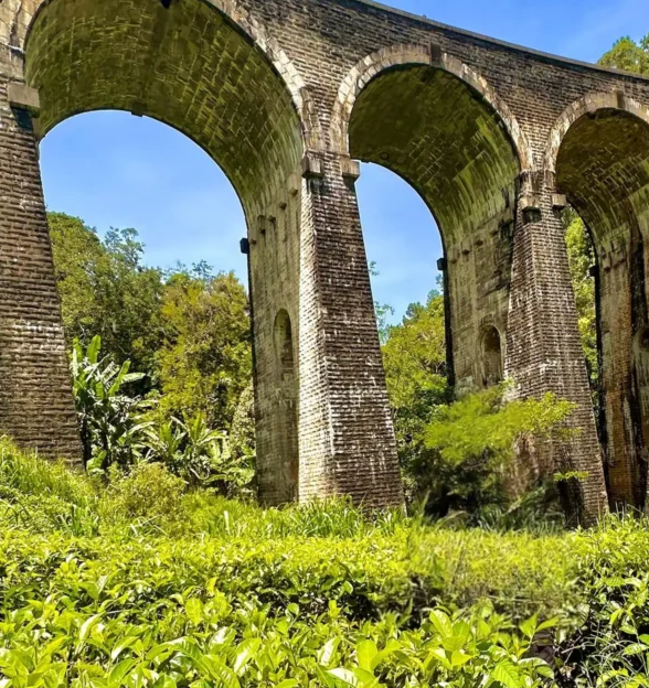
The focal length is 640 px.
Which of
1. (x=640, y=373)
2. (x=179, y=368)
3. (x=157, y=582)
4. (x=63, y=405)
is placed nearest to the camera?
(x=157, y=582)

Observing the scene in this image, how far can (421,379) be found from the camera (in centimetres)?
1851

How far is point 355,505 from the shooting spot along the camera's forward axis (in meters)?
8.80

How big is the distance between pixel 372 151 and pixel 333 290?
5300 mm

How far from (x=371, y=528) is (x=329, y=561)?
2895 millimetres

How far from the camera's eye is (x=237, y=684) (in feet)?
5.39

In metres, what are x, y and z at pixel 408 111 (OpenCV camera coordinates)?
(1.64, -4.46, 12.23)

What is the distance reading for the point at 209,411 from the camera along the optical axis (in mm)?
22440

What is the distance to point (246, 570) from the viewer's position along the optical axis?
3.96 m

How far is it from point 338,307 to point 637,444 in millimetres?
9010

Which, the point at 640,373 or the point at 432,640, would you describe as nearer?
the point at 432,640

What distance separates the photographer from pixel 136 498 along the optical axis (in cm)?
761

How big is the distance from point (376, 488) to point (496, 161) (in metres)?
6.68

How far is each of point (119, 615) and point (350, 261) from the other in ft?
24.2

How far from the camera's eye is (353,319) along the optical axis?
31.2ft

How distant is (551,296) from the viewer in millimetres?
11088

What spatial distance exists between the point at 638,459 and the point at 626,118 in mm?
7559

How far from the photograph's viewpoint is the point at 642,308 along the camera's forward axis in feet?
45.8

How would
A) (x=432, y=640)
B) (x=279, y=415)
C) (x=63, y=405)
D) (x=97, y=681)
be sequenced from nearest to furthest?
1. (x=97, y=681)
2. (x=432, y=640)
3. (x=63, y=405)
4. (x=279, y=415)

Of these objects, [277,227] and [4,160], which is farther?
[277,227]

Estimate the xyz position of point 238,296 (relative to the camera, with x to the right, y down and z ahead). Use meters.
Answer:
(-3.07, -1.77, 24.01)

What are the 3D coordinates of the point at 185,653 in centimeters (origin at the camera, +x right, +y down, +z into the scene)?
(-40, 91, 194)
